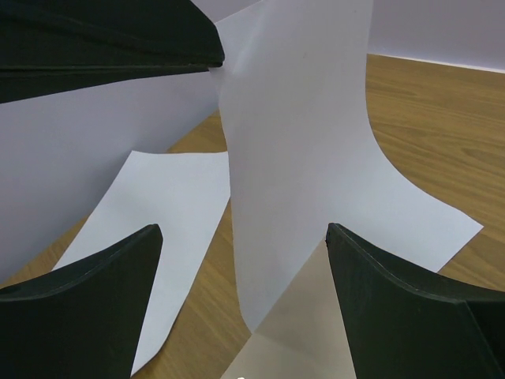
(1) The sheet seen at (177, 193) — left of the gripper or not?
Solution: Yep.
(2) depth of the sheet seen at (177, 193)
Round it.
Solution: 16 in from the camera.
